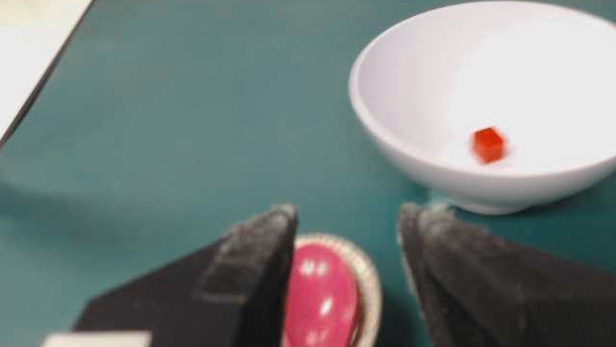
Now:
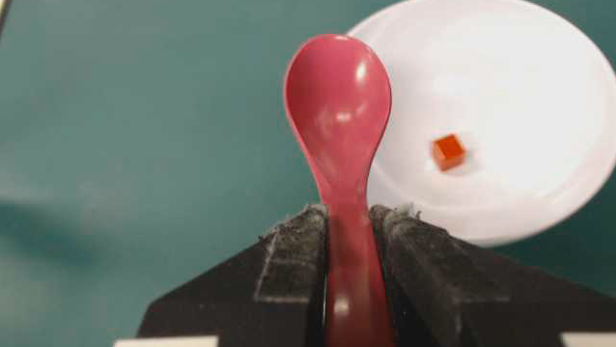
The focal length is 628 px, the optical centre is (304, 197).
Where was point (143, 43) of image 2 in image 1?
[191, 78]
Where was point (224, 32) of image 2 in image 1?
[269, 71]
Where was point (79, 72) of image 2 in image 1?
[128, 98]
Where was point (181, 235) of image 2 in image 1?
[213, 225]
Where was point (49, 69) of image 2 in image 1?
[99, 95]
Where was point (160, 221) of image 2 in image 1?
[193, 213]
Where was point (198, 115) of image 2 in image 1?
[239, 131]
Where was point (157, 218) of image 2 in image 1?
[190, 211]
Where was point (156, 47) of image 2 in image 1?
[204, 81]
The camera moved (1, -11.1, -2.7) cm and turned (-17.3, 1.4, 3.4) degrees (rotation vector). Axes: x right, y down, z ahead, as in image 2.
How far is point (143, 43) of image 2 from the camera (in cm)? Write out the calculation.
In image 1: (191, 78)
Lens distortion: small
Corrected for the turn = (191, 78) rotated by (17.3, -1.4, -3.4) degrees = (148, -130)
Parallax in y = -130 − 43 = -173 px
Pixels from centre = -130 − 197 = -327 px
Depth = (focal length × move down − pixels from centre × move ahead) / parallax = (628 × (-11.1) − (-327) × (-2.7)) / (-173) = (-6970.8 − 882.9) / (-173) = -7853.7 / (-173) = 45.4 cm
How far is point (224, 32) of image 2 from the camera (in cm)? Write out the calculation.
In image 1: (269, 71)
Lens distortion: small
Corrected for the turn = (269, 71) rotated by (17.3, -1.4, -3.4) degrees = (234, -143)
Parallax in y = -143 − 32 = -175 px
Pixels from centre = -143 − 197 = -340 px
Depth = (focal length × move down − pixels from centre × move ahead) / parallax = (628 × (-11.1) − (-340) × (-2.7)) / (-175) = (-6970.8 − 918) / (-175) = -7888.8 / (-175) = 45.1 cm
